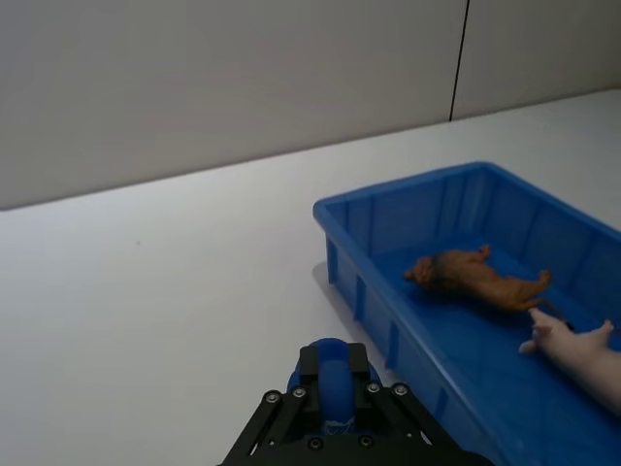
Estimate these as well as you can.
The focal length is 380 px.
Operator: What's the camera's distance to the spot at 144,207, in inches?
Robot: 16.8 in.
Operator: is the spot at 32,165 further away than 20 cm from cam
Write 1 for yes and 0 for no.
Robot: 1
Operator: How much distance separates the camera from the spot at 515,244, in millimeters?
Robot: 327 mm.
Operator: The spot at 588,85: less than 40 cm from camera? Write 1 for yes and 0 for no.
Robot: 0
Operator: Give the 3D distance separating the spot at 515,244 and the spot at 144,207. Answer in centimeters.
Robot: 37.8 cm.
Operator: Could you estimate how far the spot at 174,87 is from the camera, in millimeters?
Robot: 428 mm.
